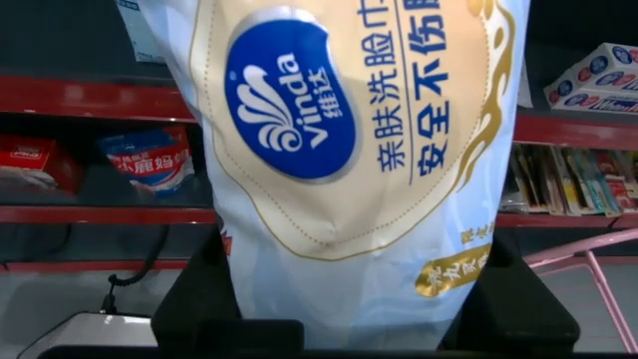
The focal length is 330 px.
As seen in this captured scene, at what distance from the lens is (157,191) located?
0.700 m

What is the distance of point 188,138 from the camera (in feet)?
2.165

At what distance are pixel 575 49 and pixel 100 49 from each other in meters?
0.614

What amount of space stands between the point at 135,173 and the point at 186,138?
0.122 m

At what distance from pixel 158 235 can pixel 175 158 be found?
0.515 m

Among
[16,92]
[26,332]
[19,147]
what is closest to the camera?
[16,92]

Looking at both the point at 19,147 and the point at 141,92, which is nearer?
the point at 141,92

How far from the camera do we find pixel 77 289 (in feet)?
3.302

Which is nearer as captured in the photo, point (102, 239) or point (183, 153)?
point (183, 153)

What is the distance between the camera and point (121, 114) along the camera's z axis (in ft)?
1.171

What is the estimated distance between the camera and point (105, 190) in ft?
2.295

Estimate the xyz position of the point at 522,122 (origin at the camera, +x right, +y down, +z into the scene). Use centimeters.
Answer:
(26.8, -7.2, 42.4)

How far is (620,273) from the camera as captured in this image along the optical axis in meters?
1.291

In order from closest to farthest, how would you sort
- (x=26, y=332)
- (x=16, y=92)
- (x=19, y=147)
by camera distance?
(x=16, y=92), (x=19, y=147), (x=26, y=332)

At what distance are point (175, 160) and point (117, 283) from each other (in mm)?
592

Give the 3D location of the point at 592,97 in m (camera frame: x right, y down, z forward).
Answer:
(0.349, -0.102, 0.412)

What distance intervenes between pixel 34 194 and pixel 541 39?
3.110 ft

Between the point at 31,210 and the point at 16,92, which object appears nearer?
the point at 16,92

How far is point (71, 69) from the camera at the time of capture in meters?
0.334

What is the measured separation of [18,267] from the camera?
3.225ft

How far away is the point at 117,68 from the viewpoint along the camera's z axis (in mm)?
344

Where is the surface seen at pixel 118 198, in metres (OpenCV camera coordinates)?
(-0.434, 0.047, 0.700)

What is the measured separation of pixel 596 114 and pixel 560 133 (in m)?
0.056
